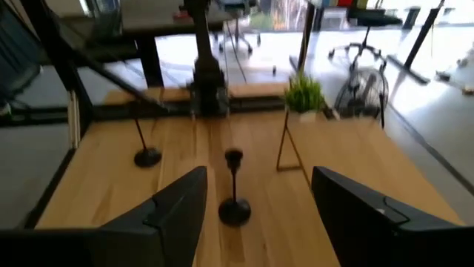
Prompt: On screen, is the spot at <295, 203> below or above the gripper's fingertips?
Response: Below

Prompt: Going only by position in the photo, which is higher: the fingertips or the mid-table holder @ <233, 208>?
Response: The fingertips

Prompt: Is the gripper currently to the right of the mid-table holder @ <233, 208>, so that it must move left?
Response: Yes

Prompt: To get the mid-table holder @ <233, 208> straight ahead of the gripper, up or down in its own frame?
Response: down

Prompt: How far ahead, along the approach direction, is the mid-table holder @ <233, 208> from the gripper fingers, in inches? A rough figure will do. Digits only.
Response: 12

